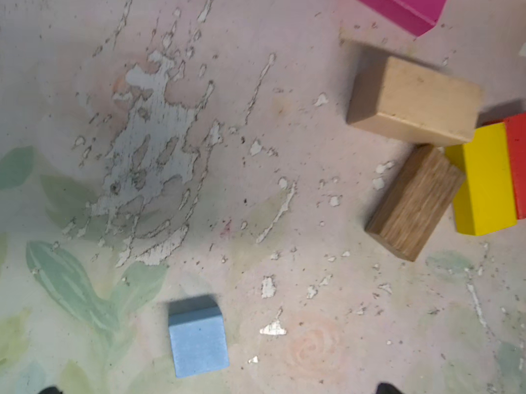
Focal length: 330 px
Q1. What direction should the gripper shift laterally to get farther from the blue block @ (x=196, y=329)?
(1) right
(2) left
A1. (1)

Q2. Looking at the picture, would you say the yellow rectangular brick @ (x=485, y=210) is left or right of the blue block @ (x=196, y=329)?
(1) left
(2) right
A2. (2)

Q3. Moving 0.049 metres along the pointing direction, do the gripper's fingertips undershoot the blue block @ (x=196, y=329)?
(1) Yes
(2) No
A3. (1)

Q4. To reach the blue block @ (x=196, y=329) in this image, which way should the yellow rectangular brick @ (x=485, y=210) go vertically?
(1) up
(2) down
A4. (2)

